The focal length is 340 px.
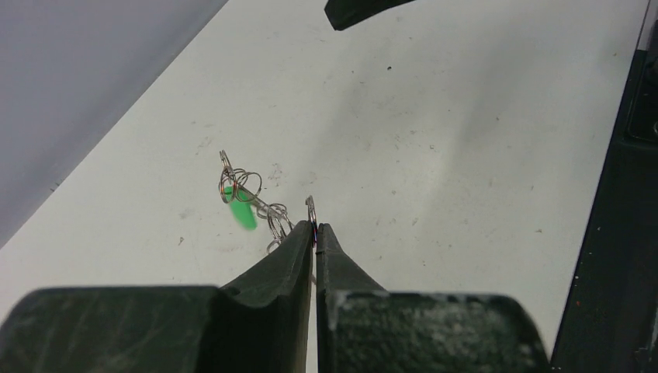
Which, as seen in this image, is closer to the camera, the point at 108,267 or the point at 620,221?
the point at 620,221

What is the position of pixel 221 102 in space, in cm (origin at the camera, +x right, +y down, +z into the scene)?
(-17.5, -14.6, 55.7)

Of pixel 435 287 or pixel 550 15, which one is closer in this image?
pixel 435 287

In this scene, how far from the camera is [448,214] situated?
1.232 feet

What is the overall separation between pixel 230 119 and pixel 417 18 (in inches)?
13.63

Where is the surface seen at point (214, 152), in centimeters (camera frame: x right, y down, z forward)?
(-16.9, -5.7, 50.5)

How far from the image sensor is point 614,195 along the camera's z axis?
1.120 ft

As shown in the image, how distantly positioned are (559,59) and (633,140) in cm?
14.5

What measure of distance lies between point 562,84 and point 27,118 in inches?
30.70

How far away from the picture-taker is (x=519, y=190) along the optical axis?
1.211 feet

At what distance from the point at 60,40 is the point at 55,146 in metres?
0.173

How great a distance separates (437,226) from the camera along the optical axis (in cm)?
37.2

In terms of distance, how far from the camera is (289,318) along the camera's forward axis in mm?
74

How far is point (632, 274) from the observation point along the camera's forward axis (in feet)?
0.999

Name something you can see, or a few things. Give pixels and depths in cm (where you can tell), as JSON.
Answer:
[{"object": "thin grey keyring", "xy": [310, 207]}, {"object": "green tag", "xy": [244, 215], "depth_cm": 43.8}]

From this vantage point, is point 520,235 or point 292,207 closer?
point 520,235

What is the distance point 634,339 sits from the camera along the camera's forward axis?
28.2 centimetres

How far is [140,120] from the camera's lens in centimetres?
58.5
